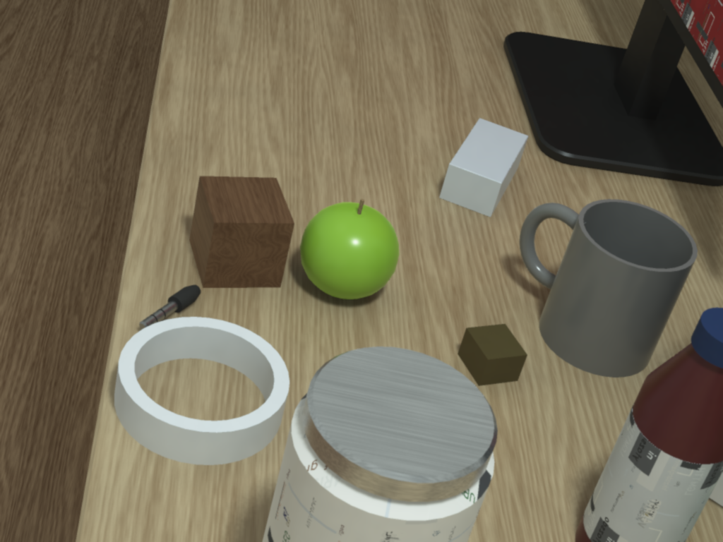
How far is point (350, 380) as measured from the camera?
539mm

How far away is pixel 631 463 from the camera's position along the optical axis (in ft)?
2.035

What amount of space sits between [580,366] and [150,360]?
0.270 m

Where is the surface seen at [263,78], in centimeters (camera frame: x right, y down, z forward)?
(-7.8, -15.4, 101.4)

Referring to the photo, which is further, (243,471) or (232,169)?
(232,169)

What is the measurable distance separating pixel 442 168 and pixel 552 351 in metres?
0.211

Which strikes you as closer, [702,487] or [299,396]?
[702,487]

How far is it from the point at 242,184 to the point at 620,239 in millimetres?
247

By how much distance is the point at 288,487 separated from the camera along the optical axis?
53.8cm

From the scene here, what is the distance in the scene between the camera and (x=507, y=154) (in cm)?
93.5

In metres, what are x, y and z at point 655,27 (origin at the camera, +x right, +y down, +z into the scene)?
(0.242, -0.201, 1.042)

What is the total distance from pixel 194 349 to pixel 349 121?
1.057 ft

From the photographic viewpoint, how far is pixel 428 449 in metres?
0.515

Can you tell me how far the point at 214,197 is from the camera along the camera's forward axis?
2.540 feet

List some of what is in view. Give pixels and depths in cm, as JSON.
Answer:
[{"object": "block", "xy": [241, 232], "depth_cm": 76.3}, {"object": "mug", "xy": [607, 291], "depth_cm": 76.1}]

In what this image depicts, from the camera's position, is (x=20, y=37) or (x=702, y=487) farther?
(x=20, y=37)

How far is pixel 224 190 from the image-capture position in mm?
782

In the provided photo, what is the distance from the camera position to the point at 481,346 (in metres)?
0.758
